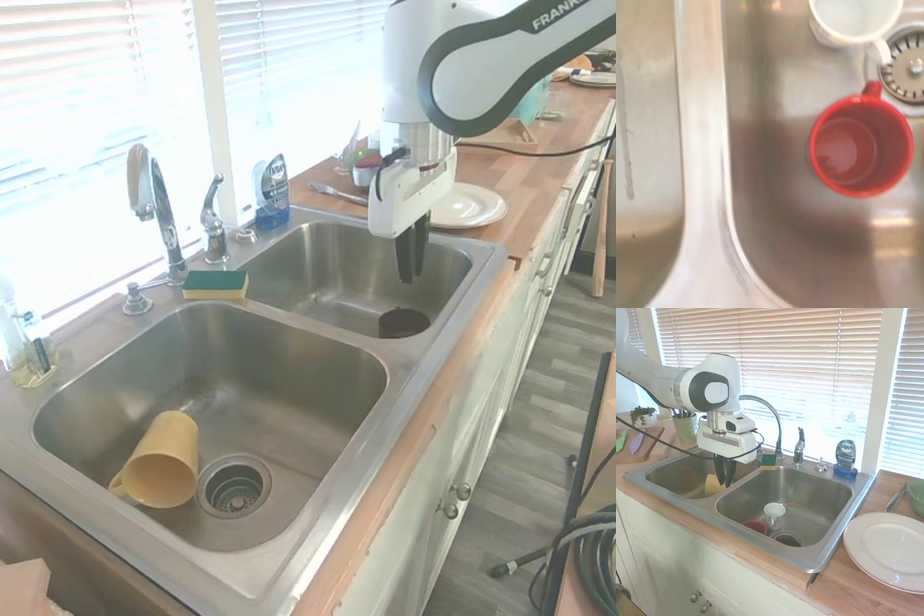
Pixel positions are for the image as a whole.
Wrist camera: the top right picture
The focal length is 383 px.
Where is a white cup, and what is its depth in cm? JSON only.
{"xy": [855, 20], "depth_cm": 40.0}
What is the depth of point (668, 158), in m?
0.42
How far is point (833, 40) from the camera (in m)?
0.35
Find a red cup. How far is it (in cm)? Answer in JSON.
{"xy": [862, 152], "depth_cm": 42.0}
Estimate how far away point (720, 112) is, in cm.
21.9
